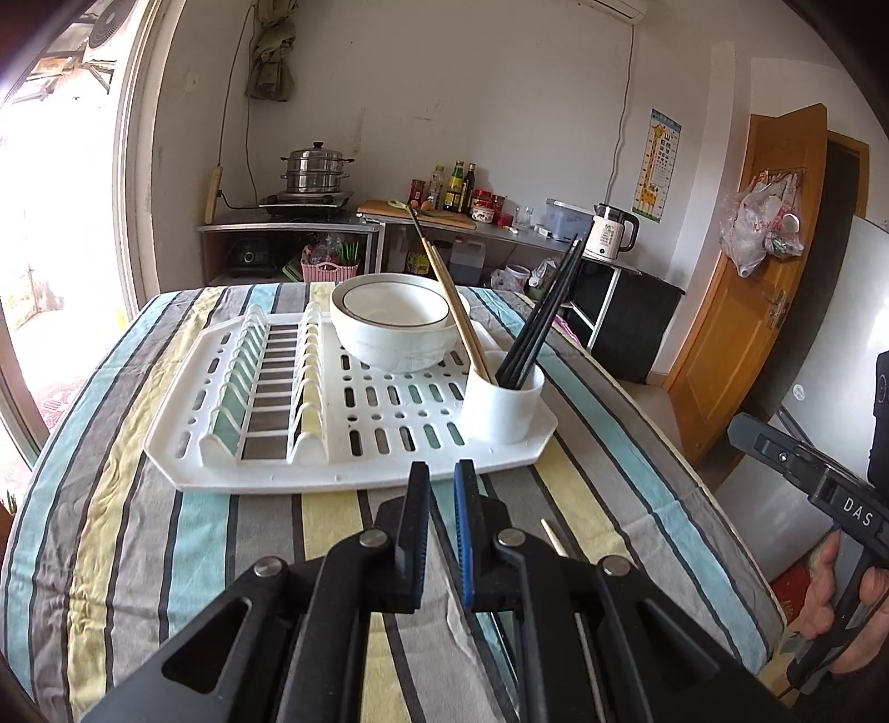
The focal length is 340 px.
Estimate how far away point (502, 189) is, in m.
1.46
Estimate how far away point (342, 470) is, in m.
0.25
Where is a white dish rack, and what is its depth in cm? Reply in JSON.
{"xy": [266, 407], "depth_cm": 29.5}
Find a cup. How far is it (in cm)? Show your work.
Pixel: (495, 415)
Opposite edges: (465, 393), (536, 410)
Span in pixels = √((536 - 465)² + (410 - 393)²) = 73 px
Actual span ≈ 6.5 cm
Distance = focal length × actual span / span in pixels = 340 × 6.5 / 73 = 30.3 cm
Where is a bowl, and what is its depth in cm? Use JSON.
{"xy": [365, 305], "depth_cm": 38.4}
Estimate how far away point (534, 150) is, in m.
1.35
